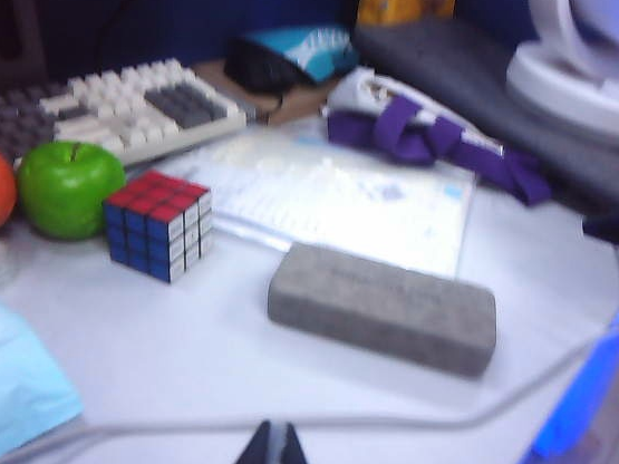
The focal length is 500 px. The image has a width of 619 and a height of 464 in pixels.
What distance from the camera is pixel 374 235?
17.69 inches

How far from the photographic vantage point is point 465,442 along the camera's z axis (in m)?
0.302

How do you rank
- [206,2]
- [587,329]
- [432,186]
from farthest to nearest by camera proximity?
[206,2]
[432,186]
[587,329]

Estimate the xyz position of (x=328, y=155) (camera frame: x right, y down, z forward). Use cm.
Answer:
(2.1, -8.6, 56.5)

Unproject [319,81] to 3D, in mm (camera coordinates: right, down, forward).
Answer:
(14, -209, 704)

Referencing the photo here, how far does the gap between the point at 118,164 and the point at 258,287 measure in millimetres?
160

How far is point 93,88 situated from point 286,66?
9.69 inches

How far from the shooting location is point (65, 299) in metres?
0.374

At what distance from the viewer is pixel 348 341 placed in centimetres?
35.4

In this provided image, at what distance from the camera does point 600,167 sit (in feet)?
1.722

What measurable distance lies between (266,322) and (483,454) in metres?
0.165

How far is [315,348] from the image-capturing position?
1.155 feet

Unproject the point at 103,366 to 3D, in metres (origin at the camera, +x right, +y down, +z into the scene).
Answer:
(-0.131, 0.085, 0.329)

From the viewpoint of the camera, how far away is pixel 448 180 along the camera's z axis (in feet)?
1.790

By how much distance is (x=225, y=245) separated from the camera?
1.436 feet

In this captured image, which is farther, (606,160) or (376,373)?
(606,160)

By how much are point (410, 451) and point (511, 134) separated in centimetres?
38.4

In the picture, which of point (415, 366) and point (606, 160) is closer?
point (415, 366)

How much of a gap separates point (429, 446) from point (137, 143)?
1.262 ft

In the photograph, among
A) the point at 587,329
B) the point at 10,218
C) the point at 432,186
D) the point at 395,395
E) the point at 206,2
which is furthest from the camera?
the point at 206,2

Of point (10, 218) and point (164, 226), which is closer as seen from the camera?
point (164, 226)

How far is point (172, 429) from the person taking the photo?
11.61 inches

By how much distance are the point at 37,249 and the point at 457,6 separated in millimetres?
751
